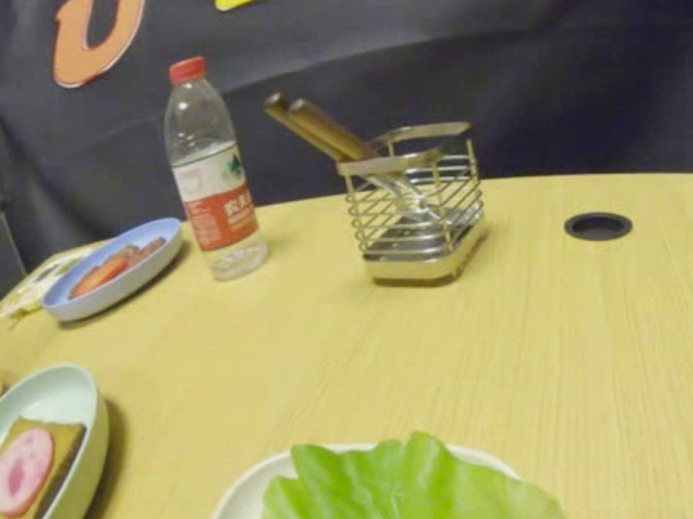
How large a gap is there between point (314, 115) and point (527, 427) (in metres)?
0.23

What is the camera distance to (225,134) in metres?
0.44

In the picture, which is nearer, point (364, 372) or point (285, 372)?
point (364, 372)

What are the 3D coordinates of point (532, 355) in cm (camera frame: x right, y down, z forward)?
(10.0, 6.0, 25.0)

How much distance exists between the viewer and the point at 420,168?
31.6 cm

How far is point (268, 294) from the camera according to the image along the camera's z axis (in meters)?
0.44

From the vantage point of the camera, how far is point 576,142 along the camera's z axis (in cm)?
61.5

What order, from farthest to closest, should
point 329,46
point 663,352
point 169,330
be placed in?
point 329,46 → point 169,330 → point 663,352

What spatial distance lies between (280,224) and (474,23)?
39.2 cm

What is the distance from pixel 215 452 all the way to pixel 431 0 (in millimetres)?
648

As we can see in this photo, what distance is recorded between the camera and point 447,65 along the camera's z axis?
0.63 metres

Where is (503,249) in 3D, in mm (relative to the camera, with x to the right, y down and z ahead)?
(128, -10, 392)

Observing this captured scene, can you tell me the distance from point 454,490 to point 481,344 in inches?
5.26

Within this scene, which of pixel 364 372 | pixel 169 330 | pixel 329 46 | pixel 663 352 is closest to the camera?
pixel 663 352

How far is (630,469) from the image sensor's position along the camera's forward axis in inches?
6.09

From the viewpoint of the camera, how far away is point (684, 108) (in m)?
0.53

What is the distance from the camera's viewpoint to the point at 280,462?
206 millimetres

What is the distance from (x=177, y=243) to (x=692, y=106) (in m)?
0.70

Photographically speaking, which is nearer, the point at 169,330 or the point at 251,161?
the point at 169,330

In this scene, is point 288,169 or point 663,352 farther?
point 288,169

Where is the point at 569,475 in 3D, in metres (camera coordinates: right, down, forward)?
(0.083, 0.099, 0.165)

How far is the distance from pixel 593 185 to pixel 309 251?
12.44 inches

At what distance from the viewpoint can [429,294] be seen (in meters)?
0.35
